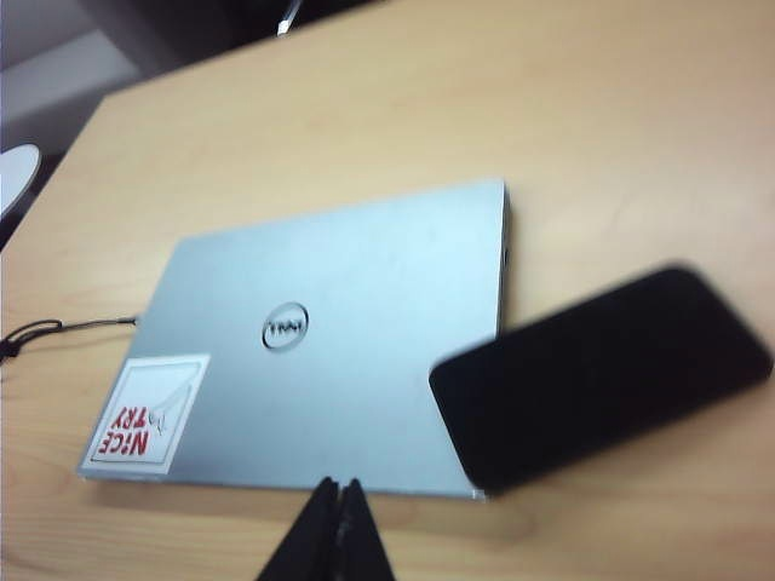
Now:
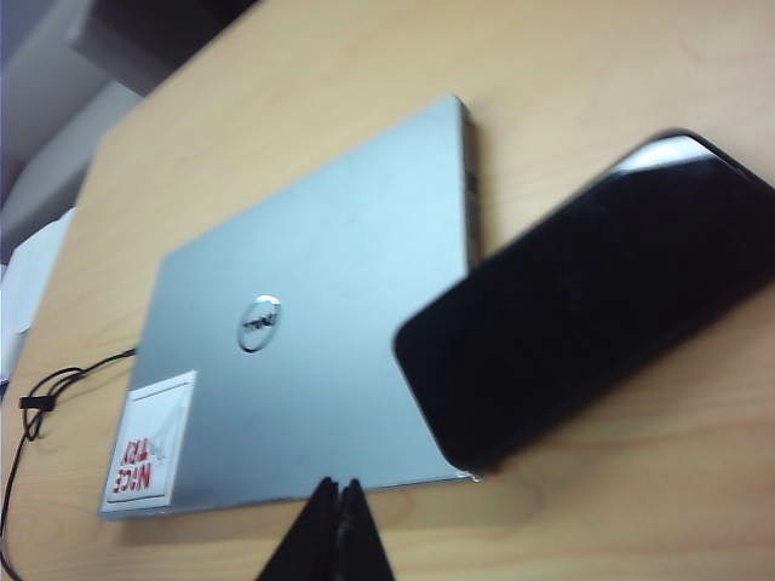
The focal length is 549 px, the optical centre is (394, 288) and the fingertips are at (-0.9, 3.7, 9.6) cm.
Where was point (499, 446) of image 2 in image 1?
[515, 476]
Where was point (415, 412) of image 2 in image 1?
[445, 436]
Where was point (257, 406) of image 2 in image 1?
[275, 400]
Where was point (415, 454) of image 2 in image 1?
[434, 471]
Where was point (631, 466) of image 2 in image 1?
[611, 512]
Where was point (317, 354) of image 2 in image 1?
[344, 367]
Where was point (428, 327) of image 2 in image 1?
[465, 370]
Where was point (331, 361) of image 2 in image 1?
[357, 376]
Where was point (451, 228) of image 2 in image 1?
[487, 291]
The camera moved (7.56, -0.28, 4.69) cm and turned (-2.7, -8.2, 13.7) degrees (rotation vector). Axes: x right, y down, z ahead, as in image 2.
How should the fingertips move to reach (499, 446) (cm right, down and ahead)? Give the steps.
Same point in image 1: (515, 476)
Lens distortion: small
With the camera's turn undone = (515, 476) rotated by (2.7, 8.2, -13.7) degrees = (638, 412)
Disparity in x = 638 - 499 = 139 px
Pixels from centre = 638 - 394 = 244 px
Depth = (focal length · move right - pixels from centre · move ahead) / disparity = (549 · 7.56 - 244 · 4.69) / 139 = (4150.44 - 1144.36) / 139 = 3006.08 / 139 = 21.6 cm
Right of the camera = (x - centre x) · depth / focal length = (499 - 394) · 21.6 / 549 = 4.1 cm
Down from the camera = (y - centre y) · depth / focal length = (446 - 288) · 21.6 / 549 = 6.2 cm
Offset = (right, down, depth) - fingertips = (4.1, 6.2, 21.6) - (-0.9, 3.7, 9.6) = (5.0, 2.5, 12.0) cm
If I closed now, would that point be between the fingertips? no
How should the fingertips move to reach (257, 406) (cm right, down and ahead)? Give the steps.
Same point in image 1: (275, 400)
Lens distortion: small
With the camera's turn undone = (275, 400) rotated by (2.7, 8.2, -13.7) degrees = (381, 387)
Disparity in x = 381 - 257 = 124 px
Pixels from centre = 381 - 394 = -13 px
Depth = (focal length · move right - pixels from centre · move ahead) / disparity = (549 · 7.56 - (-13) · 4.69) / 124 = (4150.44 - (-60.97)) / 124 = 4211.41 / 124 = 34.0 cm
Right of the camera = (x - centre x) · depth / focal length = (257 - 394) · 34.0 / 549 = -8.5 cm
Down from the camera = (y - centre y) · depth / focal length = (406 - 288) · 34.0 / 549 = 7.3 cm
Offset = (right, down, depth) - fingertips = (-8.5, 7.3, 34.0) - (-0.9, 3.7, 9.6) = (-7.6, 3.6, 24.4) cm
If I closed now, would that point be between the fingertips? no
